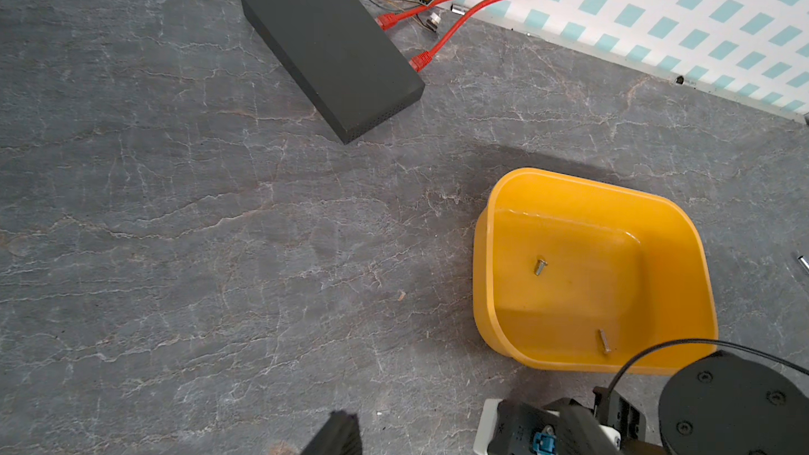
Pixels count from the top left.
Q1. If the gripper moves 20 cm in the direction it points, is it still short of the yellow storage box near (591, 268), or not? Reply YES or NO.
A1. YES.

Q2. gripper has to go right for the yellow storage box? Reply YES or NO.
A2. YES.

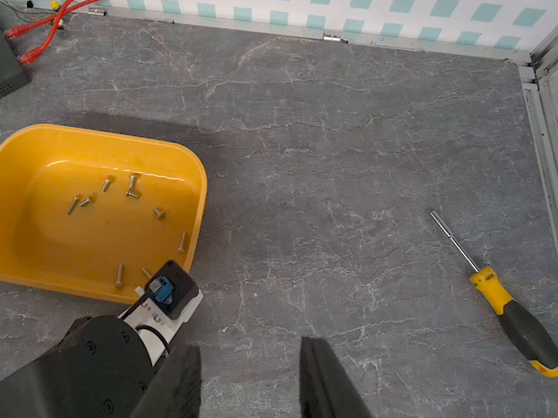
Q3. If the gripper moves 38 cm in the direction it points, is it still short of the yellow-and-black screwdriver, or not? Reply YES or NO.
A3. NO.

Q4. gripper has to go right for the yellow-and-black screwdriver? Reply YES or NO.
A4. YES.

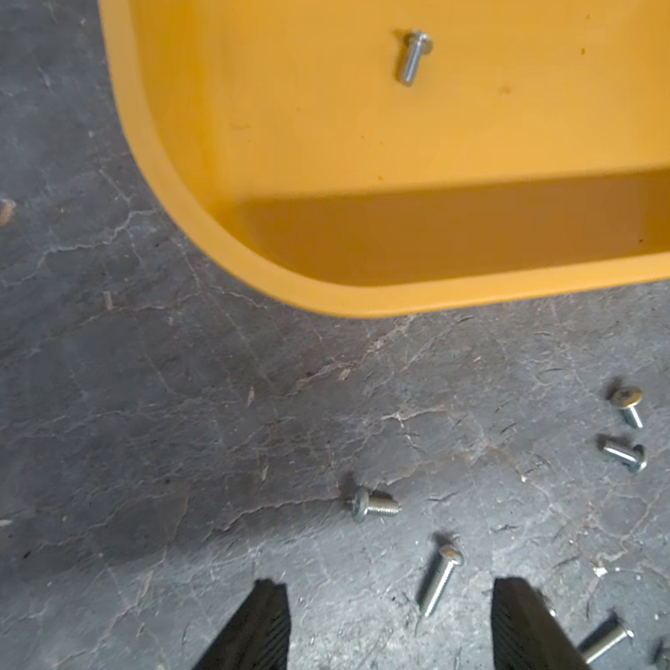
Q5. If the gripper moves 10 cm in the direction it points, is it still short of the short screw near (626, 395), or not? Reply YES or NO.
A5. NO.

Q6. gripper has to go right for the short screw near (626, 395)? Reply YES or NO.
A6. YES.

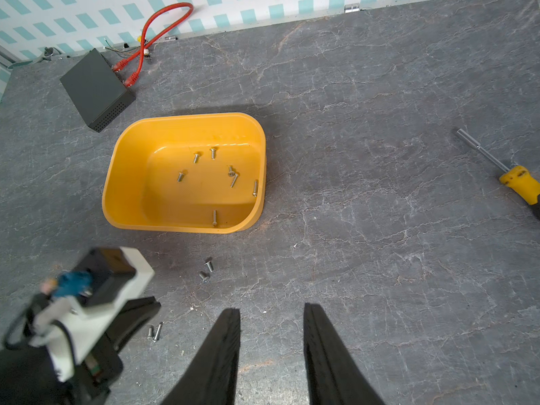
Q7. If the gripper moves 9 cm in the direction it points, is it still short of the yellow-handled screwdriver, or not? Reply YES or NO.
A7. YES.

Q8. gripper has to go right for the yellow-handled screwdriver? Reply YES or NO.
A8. YES.

